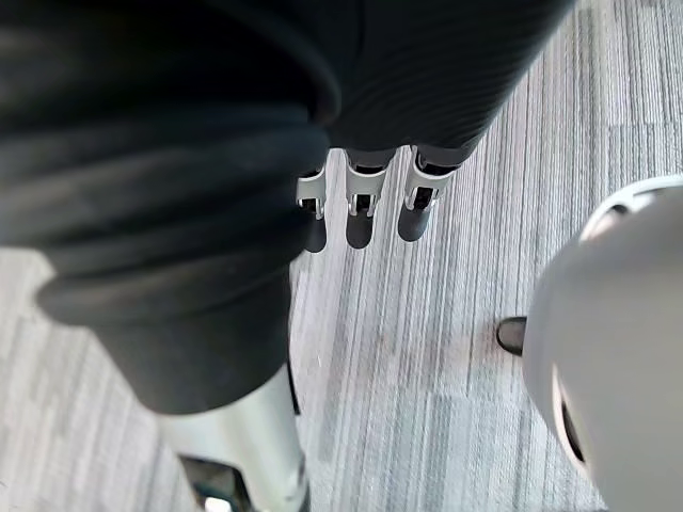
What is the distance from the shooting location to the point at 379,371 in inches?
22.91

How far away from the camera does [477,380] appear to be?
521mm

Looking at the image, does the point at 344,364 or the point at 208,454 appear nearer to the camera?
the point at 208,454

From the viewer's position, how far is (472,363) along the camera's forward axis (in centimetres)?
52.8

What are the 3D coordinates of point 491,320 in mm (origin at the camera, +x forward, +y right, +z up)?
(527, 258, -83)

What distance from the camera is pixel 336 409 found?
60.2cm

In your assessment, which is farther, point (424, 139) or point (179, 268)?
point (424, 139)

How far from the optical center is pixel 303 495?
81 mm

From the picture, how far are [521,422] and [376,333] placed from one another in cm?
25.9

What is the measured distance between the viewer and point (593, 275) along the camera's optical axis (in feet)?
0.591

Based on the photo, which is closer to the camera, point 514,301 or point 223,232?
point 223,232

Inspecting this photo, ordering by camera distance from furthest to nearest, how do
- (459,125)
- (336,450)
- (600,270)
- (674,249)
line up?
(336,450), (600,270), (674,249), (459,125)

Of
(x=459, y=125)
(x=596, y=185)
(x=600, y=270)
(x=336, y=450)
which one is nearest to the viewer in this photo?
(x=459, y=125)

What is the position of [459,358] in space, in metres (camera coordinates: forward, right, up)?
(0.536, 0.210, -0.149)

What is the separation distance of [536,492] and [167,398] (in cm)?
61.0

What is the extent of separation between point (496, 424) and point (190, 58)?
60.0cm

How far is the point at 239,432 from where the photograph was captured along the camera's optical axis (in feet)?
0.206

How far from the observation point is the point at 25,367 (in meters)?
1.019

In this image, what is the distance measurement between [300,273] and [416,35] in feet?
2.068

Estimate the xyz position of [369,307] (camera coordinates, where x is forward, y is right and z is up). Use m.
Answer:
(0.608, 0.069, -0.072)

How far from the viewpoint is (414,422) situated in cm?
54.7

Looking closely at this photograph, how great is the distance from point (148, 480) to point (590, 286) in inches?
36.54

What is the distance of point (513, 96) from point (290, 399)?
0.681 meters
